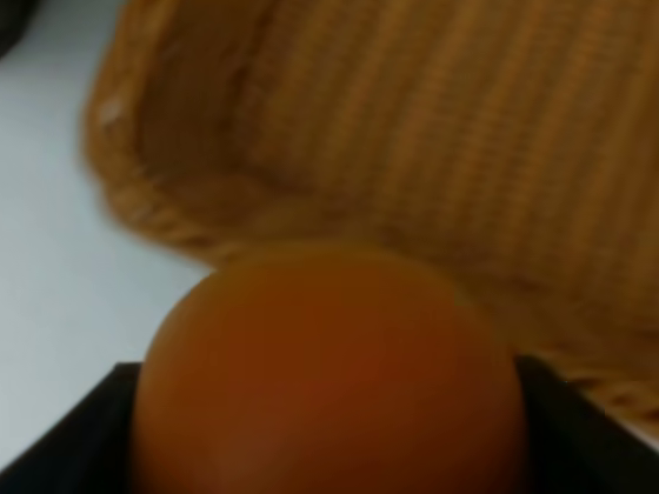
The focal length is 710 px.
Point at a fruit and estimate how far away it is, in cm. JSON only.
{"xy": [318, 369], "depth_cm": 8.6}
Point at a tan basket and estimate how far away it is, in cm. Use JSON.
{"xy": [448, 97], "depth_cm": 26.6}
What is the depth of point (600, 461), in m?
0.084
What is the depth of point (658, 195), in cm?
26.6
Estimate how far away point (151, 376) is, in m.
0.097
